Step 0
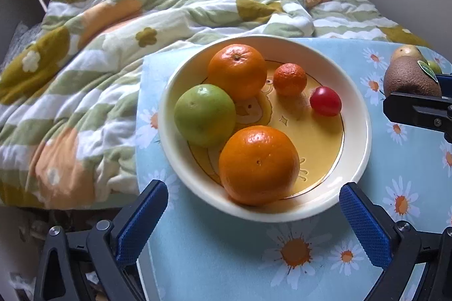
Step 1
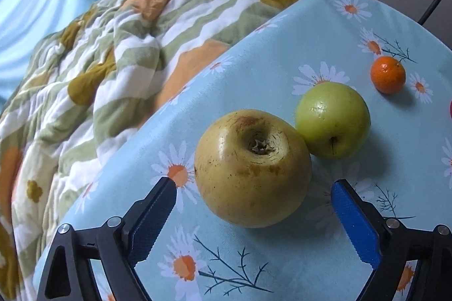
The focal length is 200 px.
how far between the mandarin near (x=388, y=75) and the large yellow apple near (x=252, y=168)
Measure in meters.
~0.150 m

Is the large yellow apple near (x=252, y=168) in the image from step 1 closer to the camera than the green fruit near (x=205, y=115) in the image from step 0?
yep

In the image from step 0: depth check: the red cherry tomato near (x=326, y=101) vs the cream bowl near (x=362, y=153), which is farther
the red cherry tomato

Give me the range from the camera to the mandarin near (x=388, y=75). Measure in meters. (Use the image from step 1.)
~0.152 m

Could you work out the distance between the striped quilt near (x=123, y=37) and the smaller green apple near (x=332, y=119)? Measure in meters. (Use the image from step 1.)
~0.530 m

